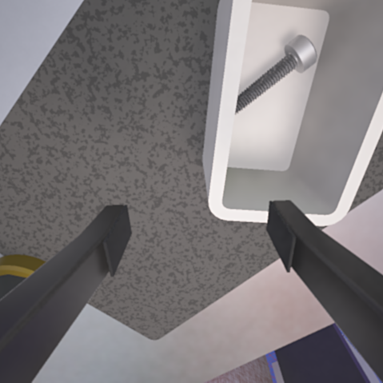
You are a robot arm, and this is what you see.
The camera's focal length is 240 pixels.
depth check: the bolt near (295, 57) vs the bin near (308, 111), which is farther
Probably the bin.
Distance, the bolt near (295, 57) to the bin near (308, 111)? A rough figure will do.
It's about 4 cm.
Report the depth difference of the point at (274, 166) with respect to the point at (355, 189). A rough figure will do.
By about 8 cm.
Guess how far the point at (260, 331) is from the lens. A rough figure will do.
Approximately 33 cm.
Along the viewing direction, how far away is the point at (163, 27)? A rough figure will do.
Maybe 17 cm.
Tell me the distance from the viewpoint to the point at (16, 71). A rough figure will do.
That's 19 cm.
